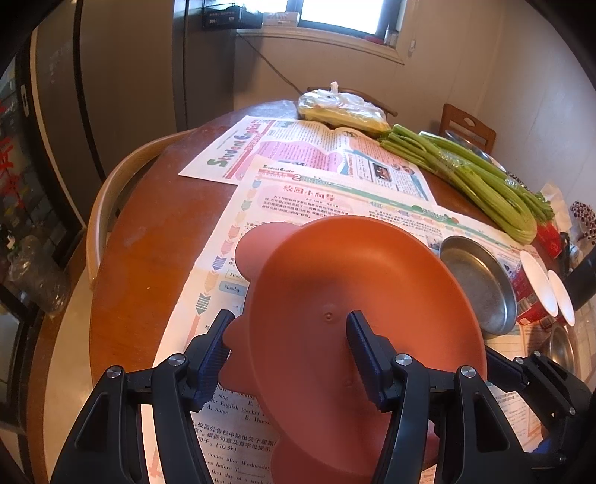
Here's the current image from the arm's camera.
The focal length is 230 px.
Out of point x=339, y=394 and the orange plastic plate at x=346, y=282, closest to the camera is point x=339, y=394.
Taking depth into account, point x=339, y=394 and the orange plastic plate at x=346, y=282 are 2.6 in apart.
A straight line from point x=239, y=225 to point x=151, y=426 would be 7.7 in long.
